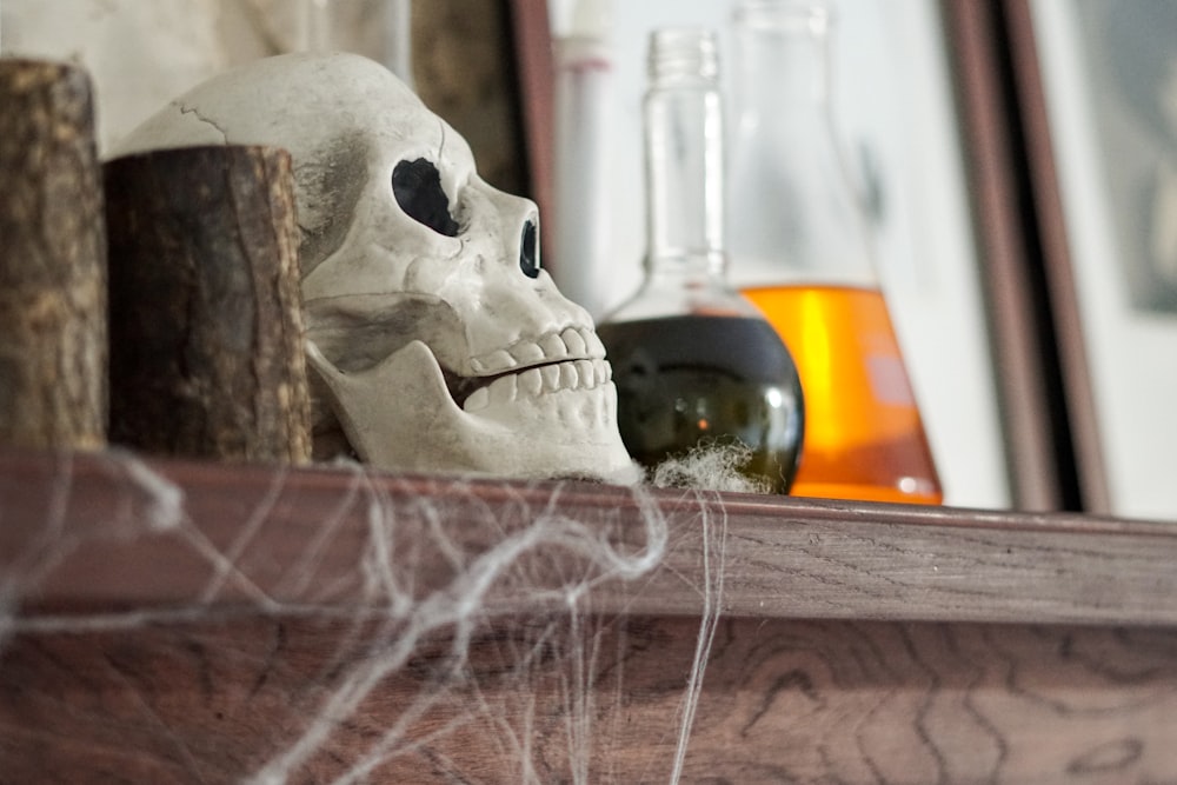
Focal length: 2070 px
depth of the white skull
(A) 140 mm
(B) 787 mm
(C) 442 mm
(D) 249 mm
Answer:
B
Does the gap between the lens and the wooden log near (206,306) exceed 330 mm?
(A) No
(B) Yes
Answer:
B
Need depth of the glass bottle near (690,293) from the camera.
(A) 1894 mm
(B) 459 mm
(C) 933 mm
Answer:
C
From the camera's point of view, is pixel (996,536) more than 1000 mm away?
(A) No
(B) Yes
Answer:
A
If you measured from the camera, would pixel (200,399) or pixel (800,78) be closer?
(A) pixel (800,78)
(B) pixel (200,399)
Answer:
B
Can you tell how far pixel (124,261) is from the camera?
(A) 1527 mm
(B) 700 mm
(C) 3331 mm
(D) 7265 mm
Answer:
B
